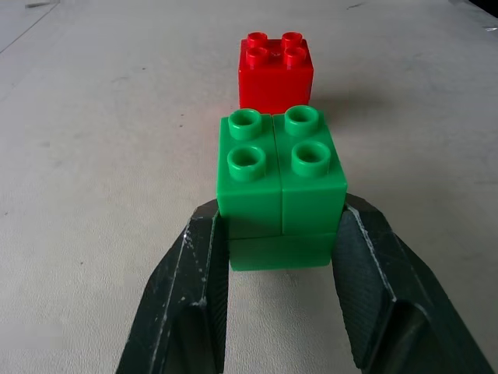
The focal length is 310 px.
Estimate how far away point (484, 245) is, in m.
0.11
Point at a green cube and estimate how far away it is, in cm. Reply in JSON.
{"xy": [250, 187], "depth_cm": 7.7}
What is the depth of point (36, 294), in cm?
10.2
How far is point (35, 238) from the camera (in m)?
0.12
